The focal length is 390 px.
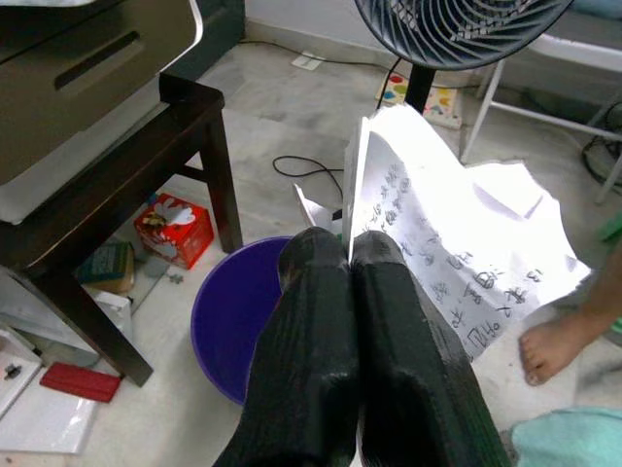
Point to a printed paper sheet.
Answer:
(457, 244)

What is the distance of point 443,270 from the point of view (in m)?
0.130

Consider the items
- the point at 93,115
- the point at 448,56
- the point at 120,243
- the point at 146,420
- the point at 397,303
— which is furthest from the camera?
the point at 120,243

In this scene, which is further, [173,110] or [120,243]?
[120,243]

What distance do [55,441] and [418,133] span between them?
836 millimetres

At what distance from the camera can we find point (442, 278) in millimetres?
130

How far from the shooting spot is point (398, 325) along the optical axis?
63mm

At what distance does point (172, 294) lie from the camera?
2.966 ft

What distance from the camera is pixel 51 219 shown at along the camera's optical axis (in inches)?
18.63

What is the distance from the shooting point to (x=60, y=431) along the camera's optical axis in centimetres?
70.2

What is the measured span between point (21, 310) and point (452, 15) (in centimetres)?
85.7

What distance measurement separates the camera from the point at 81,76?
1.273ft

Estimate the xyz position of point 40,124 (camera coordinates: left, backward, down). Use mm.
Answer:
(247, -361, -99)

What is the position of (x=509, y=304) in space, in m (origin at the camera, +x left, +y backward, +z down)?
(-0.064, -0.125, 0.023)

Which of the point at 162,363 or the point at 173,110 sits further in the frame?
the point at 162,363

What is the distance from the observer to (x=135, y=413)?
29.46 inches

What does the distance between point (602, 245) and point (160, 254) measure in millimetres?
1139

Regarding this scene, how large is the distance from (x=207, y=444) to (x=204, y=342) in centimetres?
28.9

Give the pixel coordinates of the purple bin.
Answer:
(234, 326)
